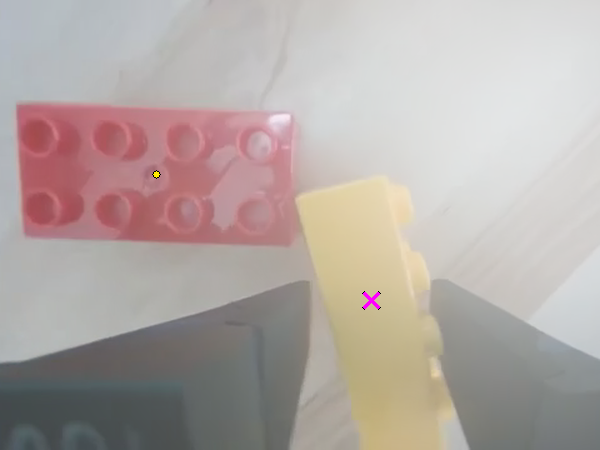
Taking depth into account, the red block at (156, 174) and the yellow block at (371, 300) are 56 millimetres apart.
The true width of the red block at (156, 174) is 30 millimetres.
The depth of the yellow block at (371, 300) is 86 millimetres.
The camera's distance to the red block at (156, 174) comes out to 92 millimetres.
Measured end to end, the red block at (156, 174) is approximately 62 millimetres.
